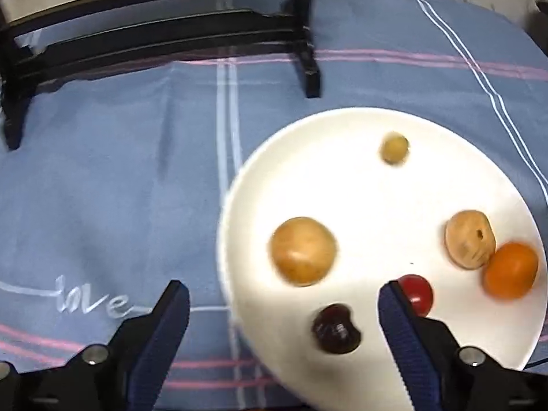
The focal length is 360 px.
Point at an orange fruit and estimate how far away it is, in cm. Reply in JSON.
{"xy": [510, 269], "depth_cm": 21.4}
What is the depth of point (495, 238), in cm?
26.0
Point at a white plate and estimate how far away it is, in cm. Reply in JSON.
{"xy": [340, 174], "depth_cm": 28.8}
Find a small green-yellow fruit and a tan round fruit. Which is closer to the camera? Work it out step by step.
Small green-yellow fruit: pixel (395, 148), depth ≈ 29.2 cm
Tan round fruit: pixel (302, 250), depth ≈ 21.8 cm
Depths: 21.8 < 29.2
Answer: tan round fruit
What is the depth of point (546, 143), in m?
0.325
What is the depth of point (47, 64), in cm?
32.2
